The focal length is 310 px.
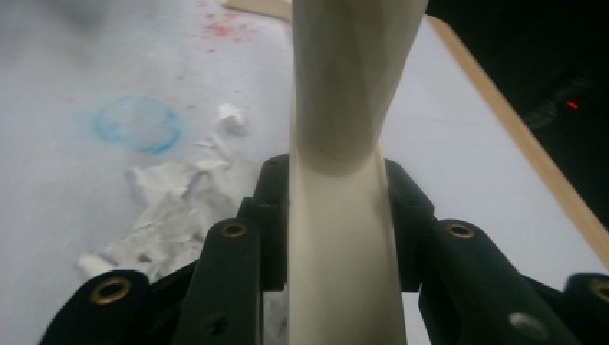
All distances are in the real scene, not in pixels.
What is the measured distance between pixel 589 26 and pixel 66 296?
1.700 metres

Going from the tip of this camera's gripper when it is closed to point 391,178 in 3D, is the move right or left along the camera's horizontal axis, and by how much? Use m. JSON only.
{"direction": "right", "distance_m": 0.017}

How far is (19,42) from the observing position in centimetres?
19.7

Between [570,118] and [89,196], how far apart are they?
1955mm

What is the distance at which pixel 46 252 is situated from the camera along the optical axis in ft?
0.465

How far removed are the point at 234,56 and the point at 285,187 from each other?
0.692 feet

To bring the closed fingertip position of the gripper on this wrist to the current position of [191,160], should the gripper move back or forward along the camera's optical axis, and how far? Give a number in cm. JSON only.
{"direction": "forward", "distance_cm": 8.3}

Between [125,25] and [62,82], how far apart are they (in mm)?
76

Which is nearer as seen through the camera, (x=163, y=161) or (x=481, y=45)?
(x=163, y=161)

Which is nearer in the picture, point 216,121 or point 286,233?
point 286,233

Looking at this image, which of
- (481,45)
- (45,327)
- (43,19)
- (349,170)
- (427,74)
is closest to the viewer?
(349,170)

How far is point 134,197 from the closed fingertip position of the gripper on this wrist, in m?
0.117

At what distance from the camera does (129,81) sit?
21.1 centimetres

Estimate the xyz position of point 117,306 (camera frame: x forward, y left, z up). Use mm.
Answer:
(54, 33, -23)

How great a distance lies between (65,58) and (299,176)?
0.205 metres

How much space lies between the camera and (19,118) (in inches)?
6.72

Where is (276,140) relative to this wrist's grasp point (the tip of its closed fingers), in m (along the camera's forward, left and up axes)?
(0.117, 0.029, 0.030)

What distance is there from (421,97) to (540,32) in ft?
4.258

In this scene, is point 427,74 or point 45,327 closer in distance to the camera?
point 45,327

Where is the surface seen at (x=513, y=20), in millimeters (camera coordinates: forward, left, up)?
(1233, -834, 603)

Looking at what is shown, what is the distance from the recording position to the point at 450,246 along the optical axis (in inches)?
2.61

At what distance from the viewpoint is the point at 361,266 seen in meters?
0.078

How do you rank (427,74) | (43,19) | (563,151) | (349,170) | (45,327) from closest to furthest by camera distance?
(349,170) → (45,327) → (43,19) → (427,74) → (563,151)

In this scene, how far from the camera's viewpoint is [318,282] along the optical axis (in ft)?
0.249

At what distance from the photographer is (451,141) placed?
31.7cm

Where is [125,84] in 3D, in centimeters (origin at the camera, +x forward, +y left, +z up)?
(20.9, 12.0, 5.9)

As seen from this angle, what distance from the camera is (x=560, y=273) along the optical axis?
0.265 meters
